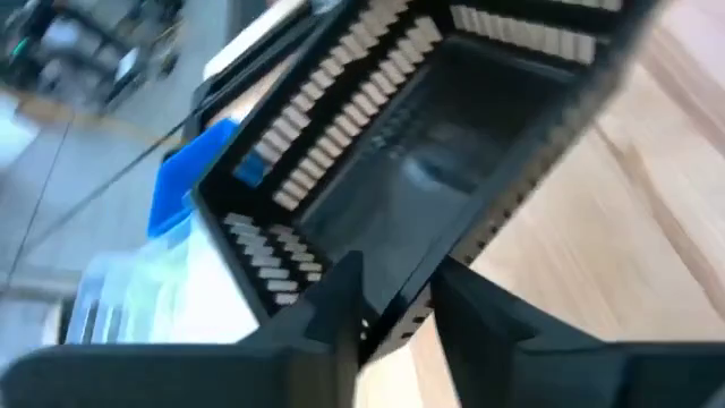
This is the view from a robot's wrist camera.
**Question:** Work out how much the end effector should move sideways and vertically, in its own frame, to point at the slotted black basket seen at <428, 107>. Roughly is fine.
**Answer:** You'd move 2 cm right and 4 cm up.

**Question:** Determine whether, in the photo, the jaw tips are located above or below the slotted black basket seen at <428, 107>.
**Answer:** The jaw tips appear below the slotted black basket seen at <428, 107> in the photo.

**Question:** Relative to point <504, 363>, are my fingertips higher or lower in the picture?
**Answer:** The fingertips are higher in the picture.

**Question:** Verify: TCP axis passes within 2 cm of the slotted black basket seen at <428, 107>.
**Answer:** No.

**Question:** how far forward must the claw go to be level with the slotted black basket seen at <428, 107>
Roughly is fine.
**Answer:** 9 cm more.

